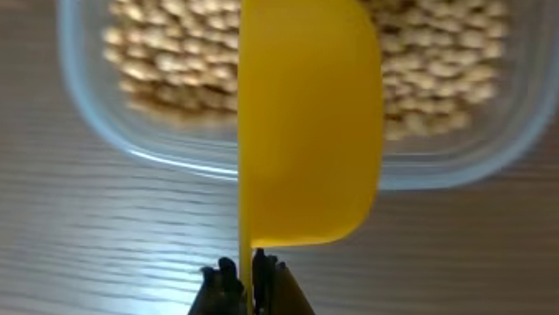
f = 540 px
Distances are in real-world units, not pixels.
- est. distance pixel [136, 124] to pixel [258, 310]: 119 mm
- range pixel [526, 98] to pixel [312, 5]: 93 mm
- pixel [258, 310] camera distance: 78 mm
